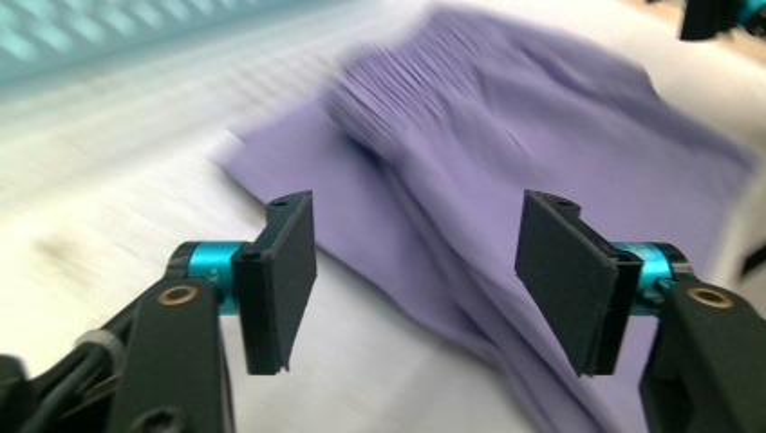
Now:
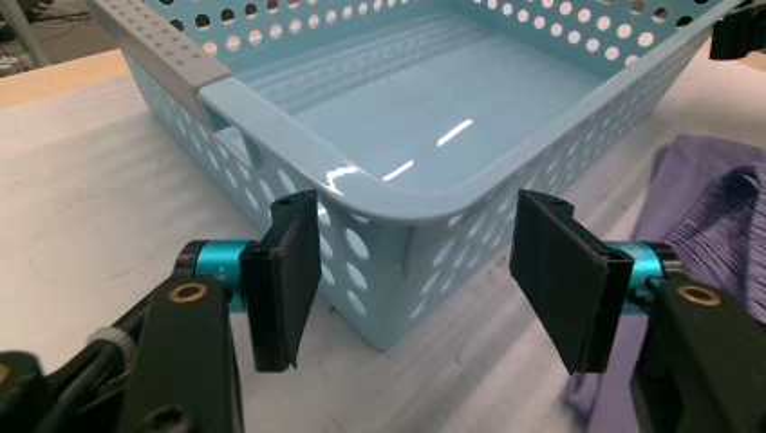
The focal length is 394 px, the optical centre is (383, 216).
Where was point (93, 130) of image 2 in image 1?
out of view
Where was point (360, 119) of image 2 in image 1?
out of view
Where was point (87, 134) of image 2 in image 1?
out of view
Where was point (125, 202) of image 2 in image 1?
out of view
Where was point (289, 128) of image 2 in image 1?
out of view
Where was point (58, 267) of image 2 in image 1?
out of view
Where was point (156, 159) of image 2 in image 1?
out of view
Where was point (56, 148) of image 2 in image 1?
out of view
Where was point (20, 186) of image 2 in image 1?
out of view
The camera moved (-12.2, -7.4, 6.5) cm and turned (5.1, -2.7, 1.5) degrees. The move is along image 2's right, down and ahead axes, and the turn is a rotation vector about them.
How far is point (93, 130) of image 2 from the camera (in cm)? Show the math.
Match in image 1: out of view, so can't triangulate
Depth by eye ≈ 20.3 cm
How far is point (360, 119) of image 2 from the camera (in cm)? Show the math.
Match in image 1: out of view, so can't triangulate
Depth by eye ≈ 23.0 cm
